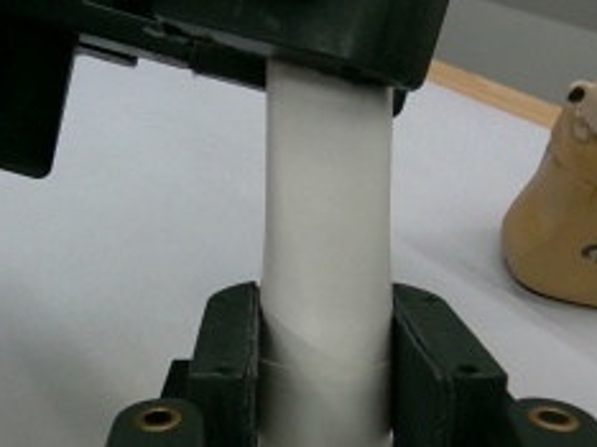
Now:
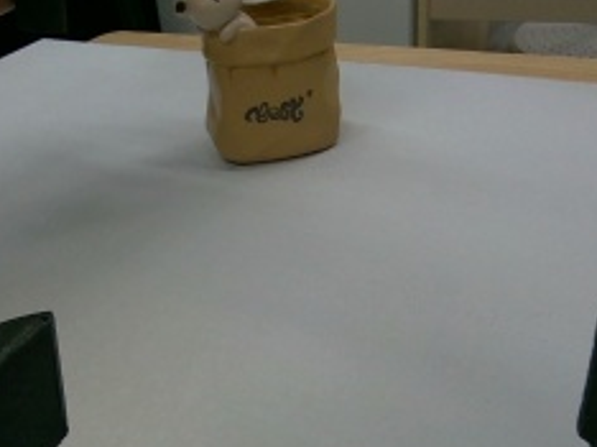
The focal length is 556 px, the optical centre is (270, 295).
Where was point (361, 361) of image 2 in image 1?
out of view
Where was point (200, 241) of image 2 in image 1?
hidden
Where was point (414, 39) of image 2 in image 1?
out of view
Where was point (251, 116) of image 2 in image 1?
[592, 252]
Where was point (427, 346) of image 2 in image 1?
out of view
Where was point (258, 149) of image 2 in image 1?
[575, 289]
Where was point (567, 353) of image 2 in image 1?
out of view
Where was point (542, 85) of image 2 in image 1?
out of view
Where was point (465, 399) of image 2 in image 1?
out of view
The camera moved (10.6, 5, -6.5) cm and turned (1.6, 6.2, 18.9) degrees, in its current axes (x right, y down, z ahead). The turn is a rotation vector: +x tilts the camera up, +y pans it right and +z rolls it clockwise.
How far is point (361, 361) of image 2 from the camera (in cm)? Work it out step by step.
Match in image 1: out of view, so can't triangulate
Depth ≈ 20.5 cm
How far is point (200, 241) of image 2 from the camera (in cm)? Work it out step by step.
Match in image 1: hidden, so can't triangulate
Depth ≈ 27.9 cm
